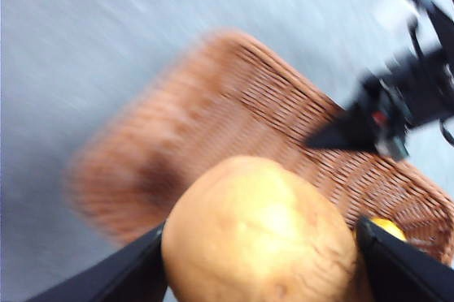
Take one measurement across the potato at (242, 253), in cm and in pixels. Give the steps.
Real span: about 5.8 cm
Edges: (162, 253), (359, 253)
Span in the image = 359 - 162 = 197 px
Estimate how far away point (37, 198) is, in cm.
34.4
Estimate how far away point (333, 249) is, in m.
0.101
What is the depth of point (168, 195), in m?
0.333
